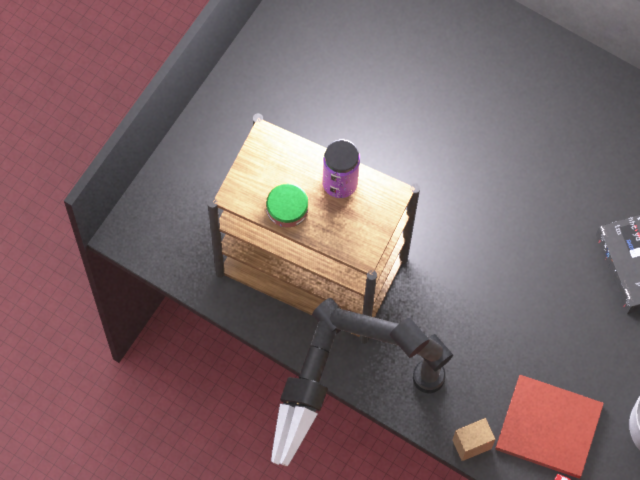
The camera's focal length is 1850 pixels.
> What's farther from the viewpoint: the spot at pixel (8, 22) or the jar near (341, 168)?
The spot at pixel (8, 22)
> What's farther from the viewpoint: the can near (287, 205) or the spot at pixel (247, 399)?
The spot at pixel (247, 399)
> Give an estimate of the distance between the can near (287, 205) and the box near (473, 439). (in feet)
2 feet
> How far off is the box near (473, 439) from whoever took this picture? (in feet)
13 feet
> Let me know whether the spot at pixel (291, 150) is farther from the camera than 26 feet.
No
